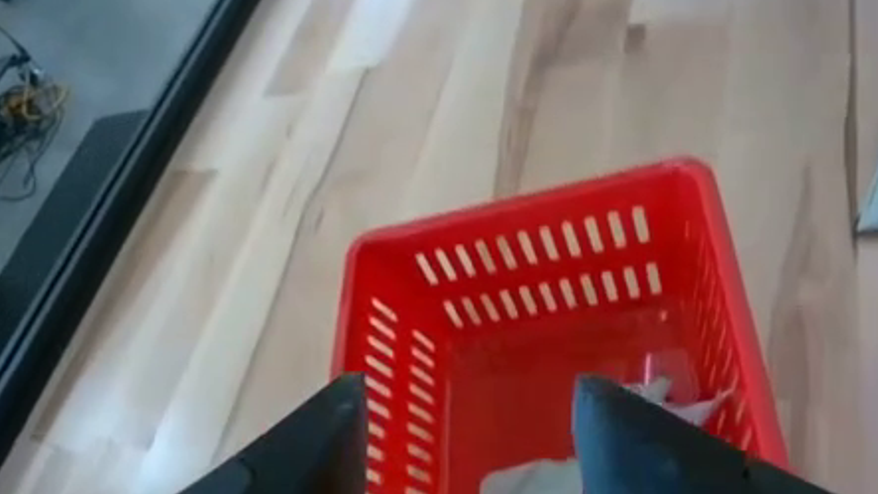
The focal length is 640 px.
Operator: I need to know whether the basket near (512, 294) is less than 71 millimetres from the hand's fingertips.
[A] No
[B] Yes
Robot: A
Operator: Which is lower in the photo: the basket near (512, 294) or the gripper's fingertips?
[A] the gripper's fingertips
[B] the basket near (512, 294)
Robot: A
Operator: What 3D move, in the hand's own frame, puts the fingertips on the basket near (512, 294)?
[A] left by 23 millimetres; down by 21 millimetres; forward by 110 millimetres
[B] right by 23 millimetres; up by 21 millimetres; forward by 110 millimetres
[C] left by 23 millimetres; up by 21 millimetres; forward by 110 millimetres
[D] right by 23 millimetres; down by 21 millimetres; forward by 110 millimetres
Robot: D
